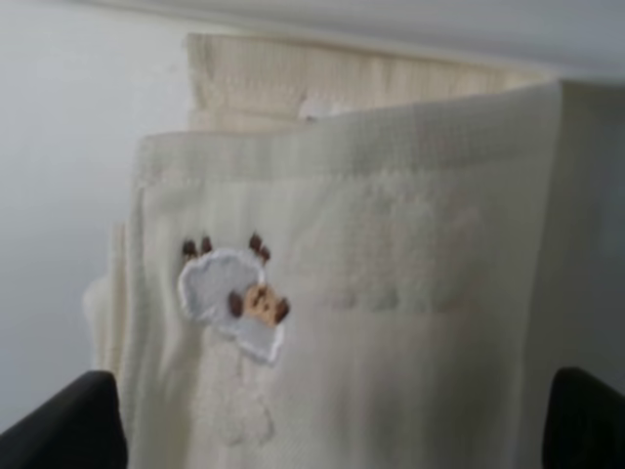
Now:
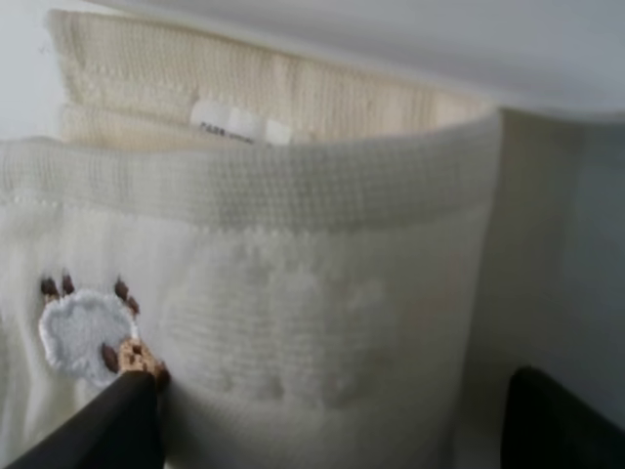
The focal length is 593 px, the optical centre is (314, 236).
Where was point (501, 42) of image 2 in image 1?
[561, 36]
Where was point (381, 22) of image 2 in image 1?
[464, 26]
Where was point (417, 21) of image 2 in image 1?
[493, 24]
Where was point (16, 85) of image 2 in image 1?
[148, 97]
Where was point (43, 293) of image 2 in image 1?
[184, 253]
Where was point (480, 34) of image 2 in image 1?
[545, 31]
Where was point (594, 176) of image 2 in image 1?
out of view
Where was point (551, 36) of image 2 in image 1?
[600, 29]
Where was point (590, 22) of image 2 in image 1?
out of view
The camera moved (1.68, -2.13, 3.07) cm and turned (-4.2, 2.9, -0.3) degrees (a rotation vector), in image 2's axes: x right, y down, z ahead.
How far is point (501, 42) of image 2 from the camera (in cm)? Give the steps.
Match in image 1: (561, 36)
Lens distortion: small
With the camera's turn undone = (561, 36) rotated by (4.2, -2.9, 0.3) degrees = (534, -8)
Parallax in y = -8 - 42 = -50 px
Pixels from centre = -8 - 236 = -244 px
Depth = (focal length · move down - pixels from centre · move ahead) / parallax = (593 · (-2.13) - (-244) · 3.07) / (-50) = (-1263.09 - (-749.08)) / (-50) = -514.01 / (-50) = 10.3 cm
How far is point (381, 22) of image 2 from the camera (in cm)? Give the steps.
Match in image 1: (464, 26)
Lens distortion: small
With the camera's turn undone = (464, 26) rotated by (4.2, -2.9, 0.3) degrees = (438, -21)
Parallax in x = 438 - 381 = 57 px
Pixels from centre = 438 - 314 = 124 px
Depth = (focal length · move right - pixels from centre · move ahead) / parallax = (593 · 1.68 - 124 · 3.07) / 57 = (996.24 - 380.68) / 57 = 615.56 / 57 = 10.8 cm
